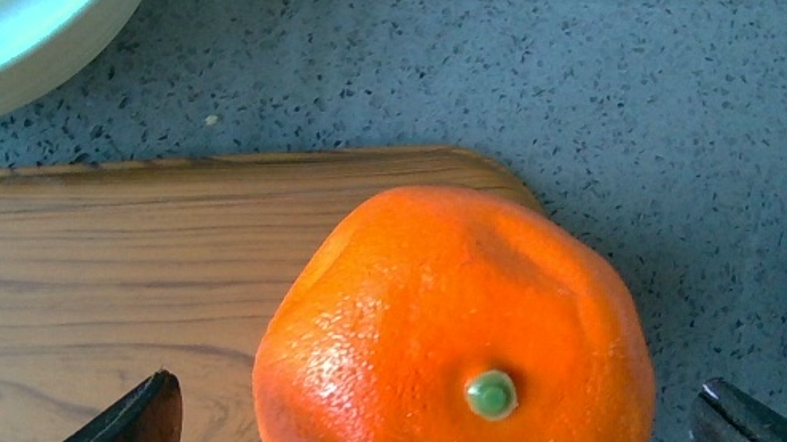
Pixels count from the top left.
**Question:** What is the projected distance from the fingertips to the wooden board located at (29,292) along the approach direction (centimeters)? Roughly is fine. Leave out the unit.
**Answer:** 5

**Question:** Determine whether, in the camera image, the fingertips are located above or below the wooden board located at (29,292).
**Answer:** below

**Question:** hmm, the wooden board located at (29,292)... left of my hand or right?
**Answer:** left

